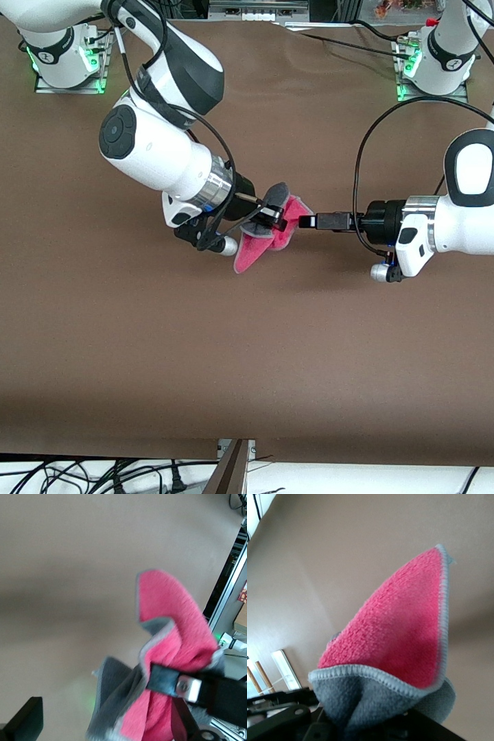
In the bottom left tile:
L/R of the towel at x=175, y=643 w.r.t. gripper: Right
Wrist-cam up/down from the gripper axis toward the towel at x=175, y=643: Up
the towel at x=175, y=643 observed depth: 0.146 m
